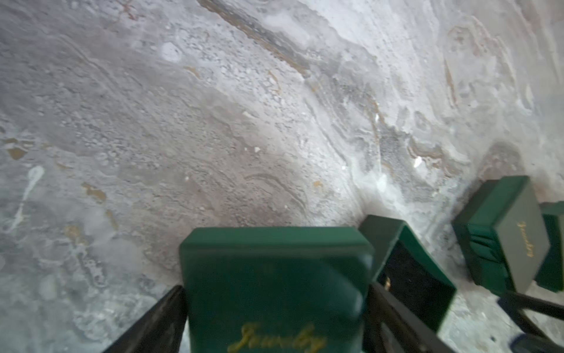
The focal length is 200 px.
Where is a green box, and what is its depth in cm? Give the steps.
Location: (408, 271)
Edge pixels: (364, 219), (442, 320)
Span in pixels = sqrt((442 - 364)^2 + (320 - 219)^2) = 128 px
True span ≈ 10.5 cm
Distance from the camera = focal length * true span / span in pixels = 200 * 10.5 / 128 = 16.4 cm
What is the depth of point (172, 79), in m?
0.112
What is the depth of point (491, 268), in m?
0.190
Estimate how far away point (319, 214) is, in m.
0.147
